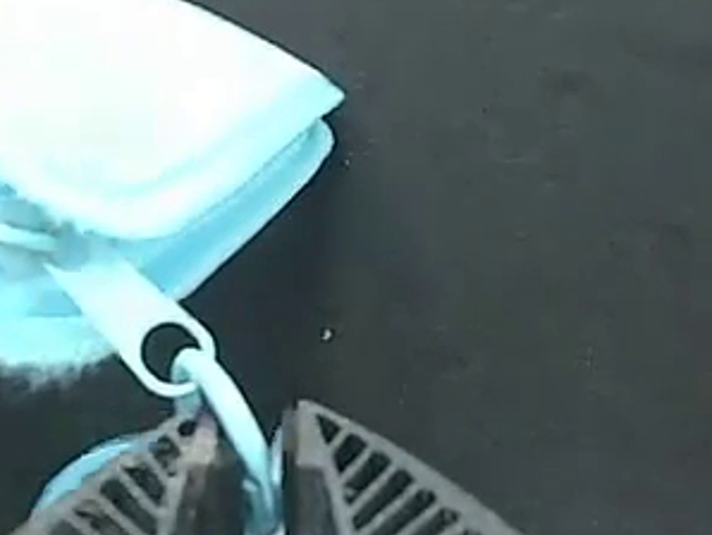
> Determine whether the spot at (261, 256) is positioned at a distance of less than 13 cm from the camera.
no
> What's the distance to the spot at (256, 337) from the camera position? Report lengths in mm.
252
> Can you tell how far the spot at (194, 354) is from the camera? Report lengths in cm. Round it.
14
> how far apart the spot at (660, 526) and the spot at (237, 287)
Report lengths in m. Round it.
0.11
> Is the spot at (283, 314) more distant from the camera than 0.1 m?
yes
